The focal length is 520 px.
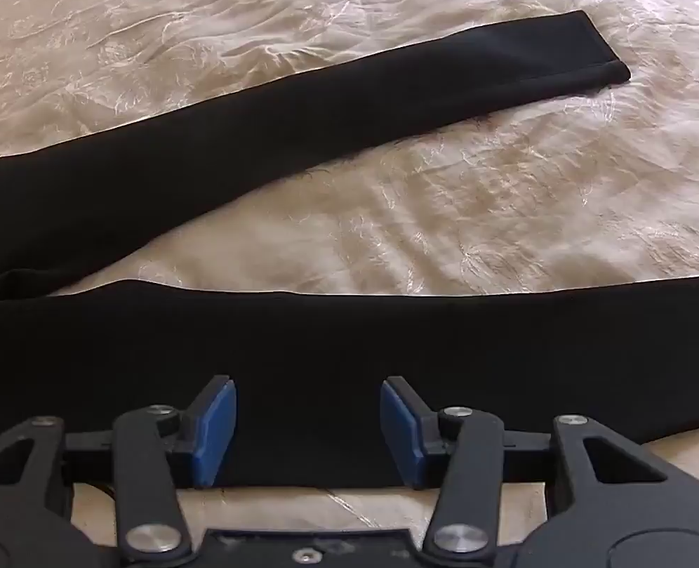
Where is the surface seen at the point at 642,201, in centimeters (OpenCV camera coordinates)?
(21.4, -5.7, 33.6)

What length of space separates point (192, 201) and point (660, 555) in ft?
1.233

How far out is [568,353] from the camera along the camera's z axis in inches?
11.44

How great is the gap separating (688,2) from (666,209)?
333mm

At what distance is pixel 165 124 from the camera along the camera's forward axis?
15.94 inches

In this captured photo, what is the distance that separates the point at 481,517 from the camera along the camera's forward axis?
64mm

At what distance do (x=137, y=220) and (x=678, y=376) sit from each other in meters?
0.389

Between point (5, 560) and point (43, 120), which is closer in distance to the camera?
point (5, 560)

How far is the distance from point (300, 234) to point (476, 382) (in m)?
0.155

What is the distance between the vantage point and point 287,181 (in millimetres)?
382

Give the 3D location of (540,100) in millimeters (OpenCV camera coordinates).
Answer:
(156, -146, 386)

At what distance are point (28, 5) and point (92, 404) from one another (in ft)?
2.213

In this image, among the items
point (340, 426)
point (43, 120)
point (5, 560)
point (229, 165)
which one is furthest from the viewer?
point (43, 120)

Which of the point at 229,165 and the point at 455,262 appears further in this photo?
the point at 229,165

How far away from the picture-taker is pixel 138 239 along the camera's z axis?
0.372 meters

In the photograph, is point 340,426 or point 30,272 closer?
point 340,426

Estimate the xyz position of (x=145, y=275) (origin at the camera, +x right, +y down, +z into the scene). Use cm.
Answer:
(-14.6, -0.5, 35.6)

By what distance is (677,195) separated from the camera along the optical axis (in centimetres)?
33.4

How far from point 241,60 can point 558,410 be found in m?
0.397

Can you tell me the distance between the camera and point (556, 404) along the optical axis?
277mm

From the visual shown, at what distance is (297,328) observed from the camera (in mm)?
325

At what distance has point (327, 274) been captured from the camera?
0.343 meters

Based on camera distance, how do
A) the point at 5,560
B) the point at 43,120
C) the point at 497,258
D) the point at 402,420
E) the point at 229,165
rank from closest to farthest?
1. the point at 5,560
2. the point at 402,420
3. the point at 497,258
4. the point at 229,165
5. the point at 43,120
